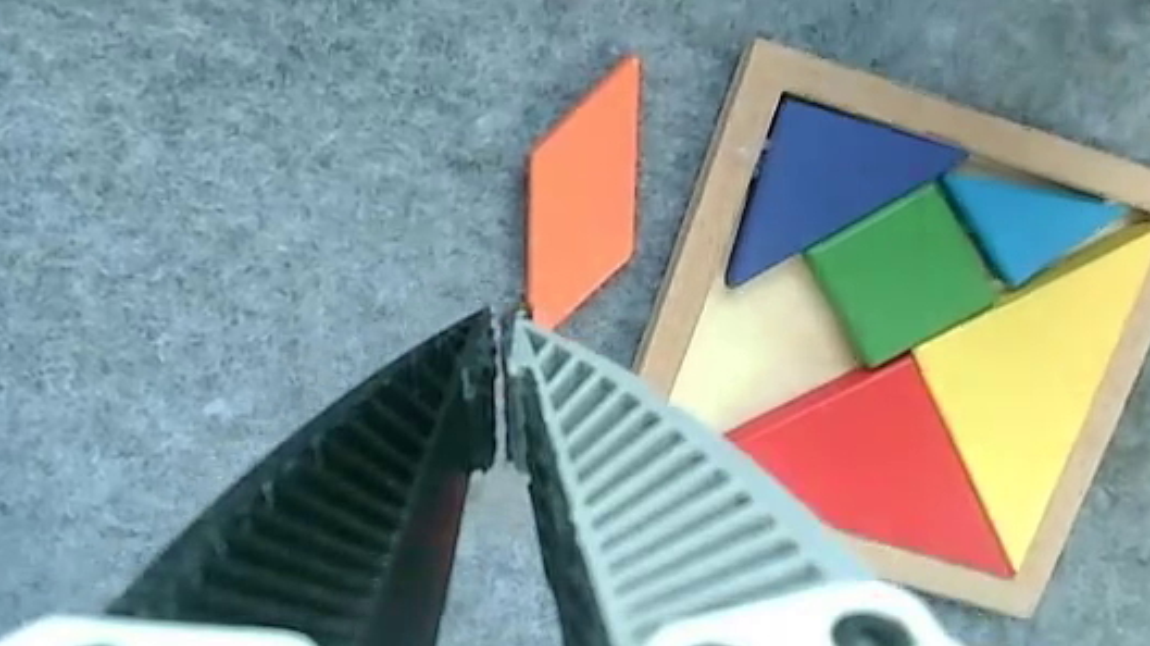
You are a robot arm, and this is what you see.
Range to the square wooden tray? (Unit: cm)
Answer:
23.9
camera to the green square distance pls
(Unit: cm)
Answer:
24.0
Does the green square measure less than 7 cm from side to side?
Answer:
yes
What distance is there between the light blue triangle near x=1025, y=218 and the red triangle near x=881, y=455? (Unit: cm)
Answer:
6.8
